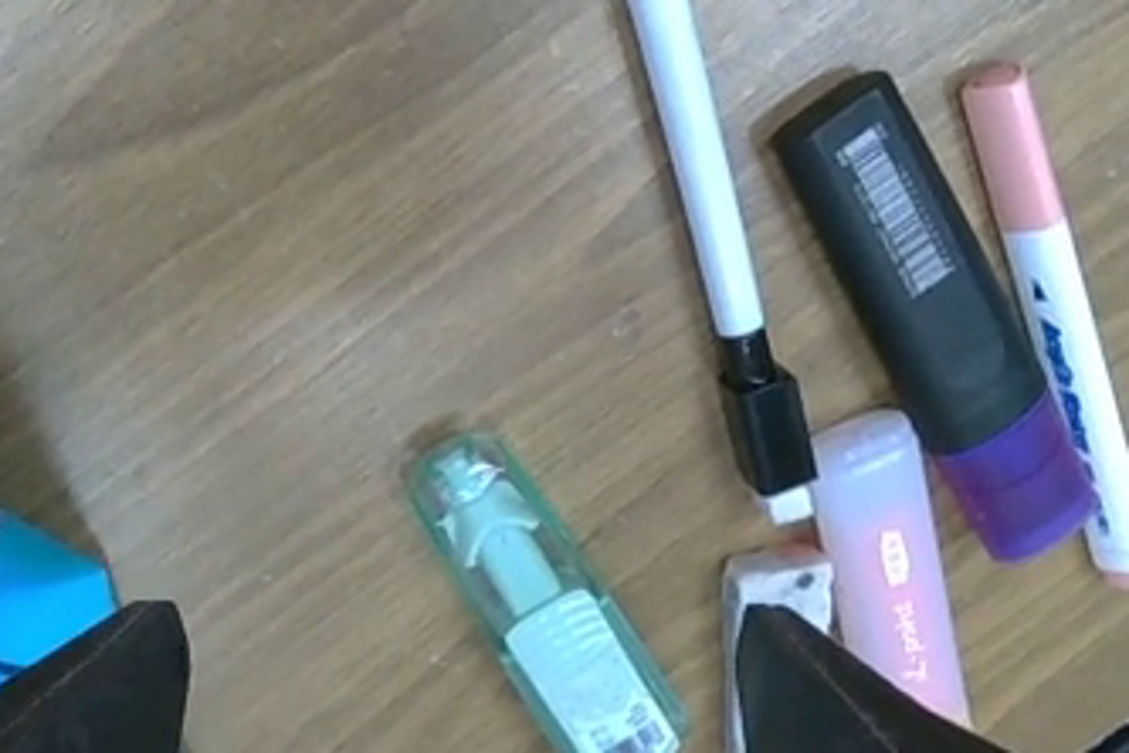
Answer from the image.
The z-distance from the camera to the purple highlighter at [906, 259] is 24.4 centimeters.
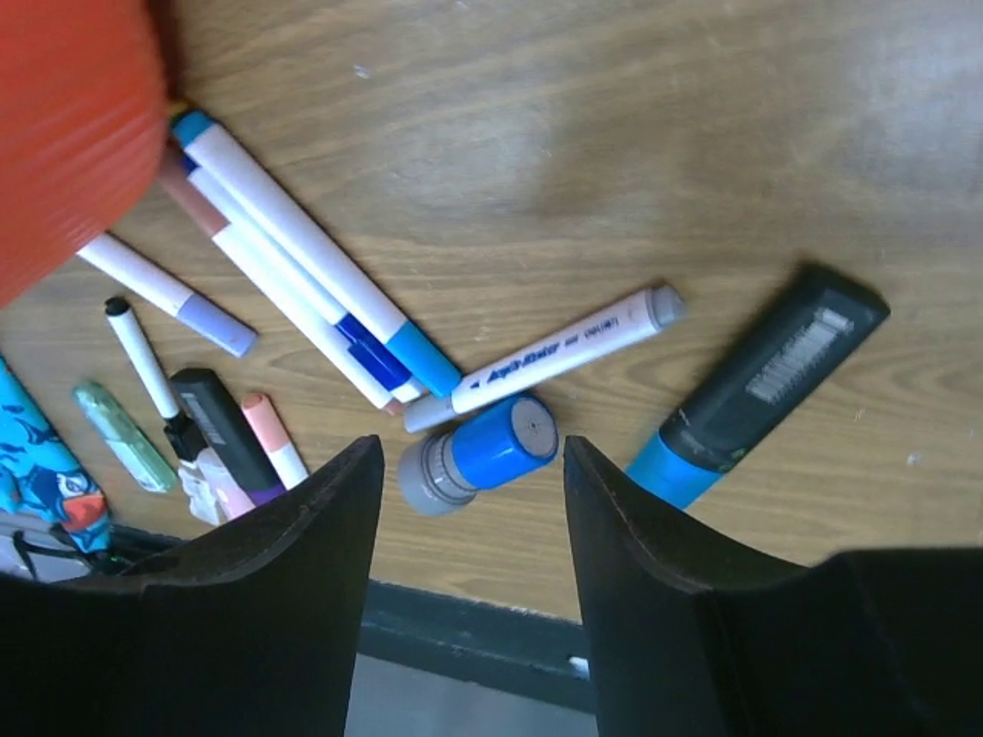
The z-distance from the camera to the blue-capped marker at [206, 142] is 18.3 centimeters.
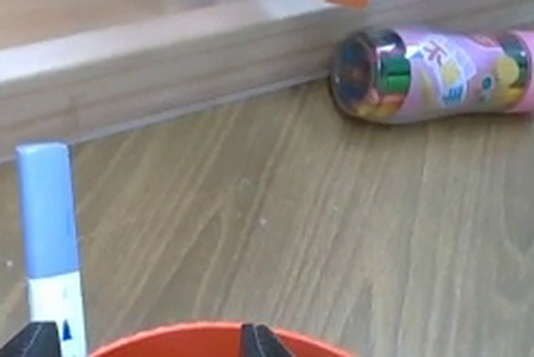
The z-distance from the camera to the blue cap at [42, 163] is 19.7 centimeters.
